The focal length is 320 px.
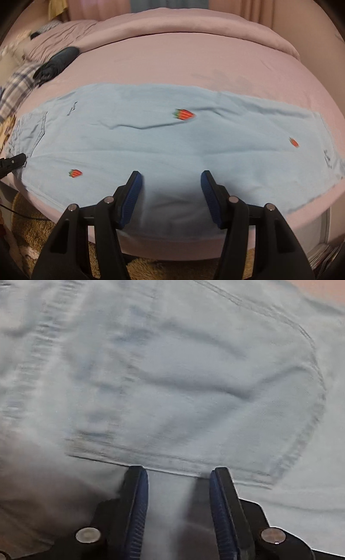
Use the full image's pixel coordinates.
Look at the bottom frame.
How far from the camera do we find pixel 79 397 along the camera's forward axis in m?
0.124

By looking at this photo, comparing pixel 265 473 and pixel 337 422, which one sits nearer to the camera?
pixel 265 473

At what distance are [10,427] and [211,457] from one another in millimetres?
84

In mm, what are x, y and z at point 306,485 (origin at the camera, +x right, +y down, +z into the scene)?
(67, 34, 146)

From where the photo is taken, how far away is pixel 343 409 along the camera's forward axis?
17.3 centimetres

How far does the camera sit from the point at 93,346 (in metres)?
0.132

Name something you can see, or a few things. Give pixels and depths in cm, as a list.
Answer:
- pants [152, 352]: 13.7 cm

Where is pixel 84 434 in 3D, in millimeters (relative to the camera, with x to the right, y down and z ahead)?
(-34, 6, 120)

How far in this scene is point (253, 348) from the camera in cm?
15.6

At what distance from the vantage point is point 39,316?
131 millimetres

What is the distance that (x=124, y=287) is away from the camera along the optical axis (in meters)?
0.145

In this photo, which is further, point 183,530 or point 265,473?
point 265,473

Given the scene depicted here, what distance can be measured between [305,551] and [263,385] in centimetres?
9.7

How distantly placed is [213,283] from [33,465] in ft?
0.435

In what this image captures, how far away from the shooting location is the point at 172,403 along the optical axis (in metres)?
0.134

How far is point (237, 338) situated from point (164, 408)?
0.184 feet

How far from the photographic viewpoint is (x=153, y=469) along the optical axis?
0.414 feet

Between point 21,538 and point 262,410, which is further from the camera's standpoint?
point 262,410
